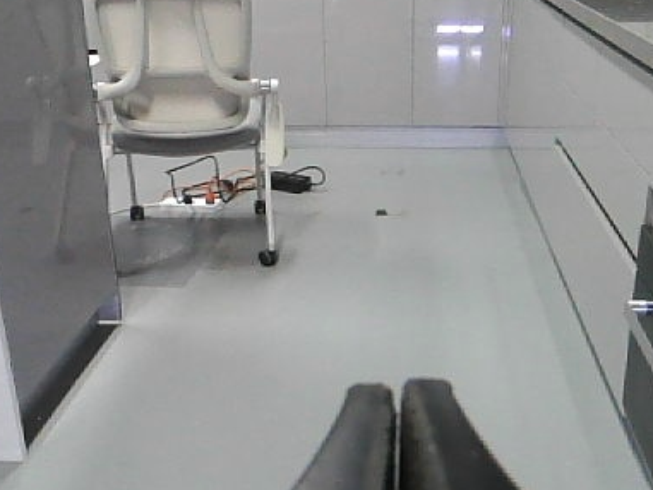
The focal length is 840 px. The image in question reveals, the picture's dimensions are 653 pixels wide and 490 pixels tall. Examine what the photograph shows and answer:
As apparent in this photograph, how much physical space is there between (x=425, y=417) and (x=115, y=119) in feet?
8.368

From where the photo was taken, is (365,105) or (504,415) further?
(365,105)

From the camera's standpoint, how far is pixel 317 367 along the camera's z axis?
2.044 meters

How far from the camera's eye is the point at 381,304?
236.2cm

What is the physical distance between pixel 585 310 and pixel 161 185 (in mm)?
1912

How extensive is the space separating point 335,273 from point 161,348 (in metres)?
0.617

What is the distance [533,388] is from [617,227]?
438 mm

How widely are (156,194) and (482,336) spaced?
1638mm

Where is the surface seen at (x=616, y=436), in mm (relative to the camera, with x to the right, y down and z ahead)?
(600, 397, 1722)

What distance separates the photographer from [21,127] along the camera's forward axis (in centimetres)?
174.5

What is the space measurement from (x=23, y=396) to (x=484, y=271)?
1.348 meters

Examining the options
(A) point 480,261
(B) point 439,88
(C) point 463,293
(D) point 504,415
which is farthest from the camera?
(B) point 439,88

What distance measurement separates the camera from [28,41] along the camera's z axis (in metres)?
1.779

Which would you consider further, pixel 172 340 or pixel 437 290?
pixel 437 290

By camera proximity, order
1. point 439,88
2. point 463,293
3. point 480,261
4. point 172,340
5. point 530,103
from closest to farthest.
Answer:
point 172,340
point 463,293
point 480,261
point 530,103
point 439,88

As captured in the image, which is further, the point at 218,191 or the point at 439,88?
the point at 439,88

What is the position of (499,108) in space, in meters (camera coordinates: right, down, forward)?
(0.792, -0.625, 3.826)

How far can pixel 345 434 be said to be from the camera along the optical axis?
100 millimetres

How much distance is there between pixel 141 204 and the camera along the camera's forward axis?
10.361 ft

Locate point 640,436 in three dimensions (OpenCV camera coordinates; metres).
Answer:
(0.576, 0.352, 1.526)

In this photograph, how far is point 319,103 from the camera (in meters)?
3.908

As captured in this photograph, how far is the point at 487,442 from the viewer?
172.5 centimetres

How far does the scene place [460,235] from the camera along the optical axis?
2831mm
